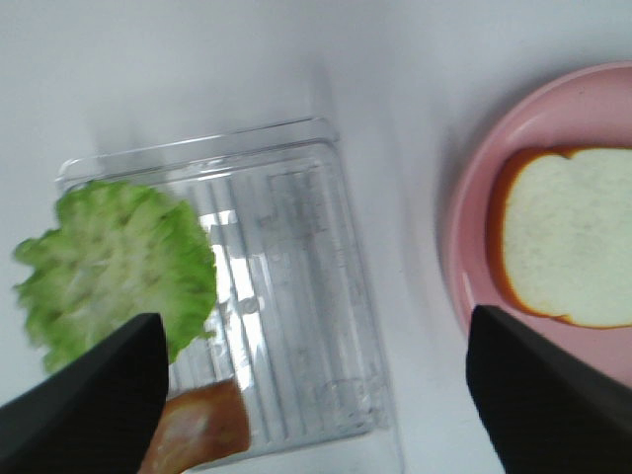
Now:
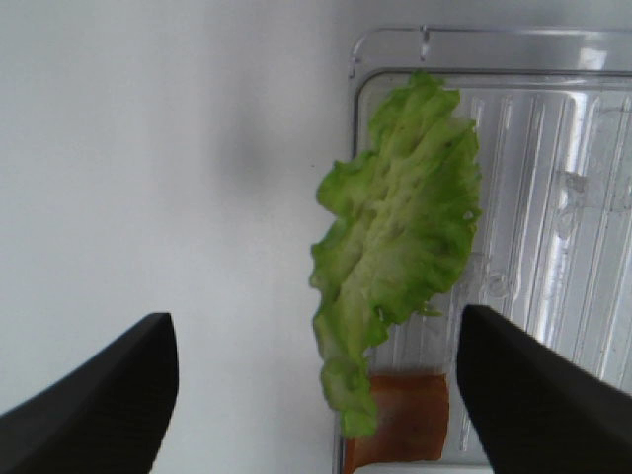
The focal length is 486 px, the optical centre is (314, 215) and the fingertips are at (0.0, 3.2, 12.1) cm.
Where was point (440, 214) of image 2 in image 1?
[186, 264]
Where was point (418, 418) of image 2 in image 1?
[222, 418]
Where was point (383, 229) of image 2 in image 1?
[130, 278]
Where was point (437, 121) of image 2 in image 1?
[141, 204]
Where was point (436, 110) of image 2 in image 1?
[132, 198]
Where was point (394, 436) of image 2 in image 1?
[210, 439]
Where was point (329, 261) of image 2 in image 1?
[43, 298]
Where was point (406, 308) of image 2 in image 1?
[184, 336]
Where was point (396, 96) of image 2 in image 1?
[72, 195]
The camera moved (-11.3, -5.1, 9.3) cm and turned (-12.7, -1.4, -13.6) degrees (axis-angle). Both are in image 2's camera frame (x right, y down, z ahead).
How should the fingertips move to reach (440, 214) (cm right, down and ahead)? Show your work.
In image 1: (186, 264)
Lens distortion: small
With the camera's turn undone = (186, 264) rotated by (12.7, 1.4, 13.6) degrees = (202, 127)
Parallax in x = 202 - 440 = -238 px
Pixels from centre = 202 - 314 = -112 px
Depth = (focal length × move right - pixels from centre × move ahead) / parallax = (486 × (-11.3) - (-112) × 9.3) / (-238) = (-5491.8 - (-1041.6)) / (-238) = -4450.2 / (-238) = 18.7 cm
Right of the camera = (x - centre x) × depth / focal length = (440 - 314) × 18.7 / 486 = 4.8 cm
Down from the camera = (y - centre y) × depth / focal length = (214 - 215) × 18.7 / 486 = 0.0 cm
From the fingertips = (right, down, depth) - fingertips = (4.8, 0.0, 18.7) - (0.0, 3.2, 12.1) = (4.8, -3.2, 6.6) cm
Between the fingers? no
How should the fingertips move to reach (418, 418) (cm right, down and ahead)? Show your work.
In image 1: (222, 418)
Lens distortion: small
With the camera's turn undone = (222, 418) rotated by (12.7, 1.4, 13.6) degrees = (209, 277)
Parallax in x = 209 - 418 = -209 px
Pixels from centre = 209 - 314 = -105 px
Depth = (focal length × move right - pixels from centre × move ahead) / parallax = (486 × (-11.3) - (-105) × 9.3) / (-209) = (-5491.8 - (-976.5)) / (-209) = -4515.3 / (-209) = 21.6 cm
Right of the camera = (x - centre x) × depth / focal length = (418 - 314) × 21.6 / 486 = 4.6 cm
Down from the camera = (y - centre y) × depth / focal length = (418 - 215) × 21.6 / 486 = 9.0 cm
From the fingertips = (right, down, depth) - fingertips = (4.6, 9.0, 21.6) - (0.0, 3.2, 12.1) = (4.6, 5.8, 9.5) cm
Between the fingers? no
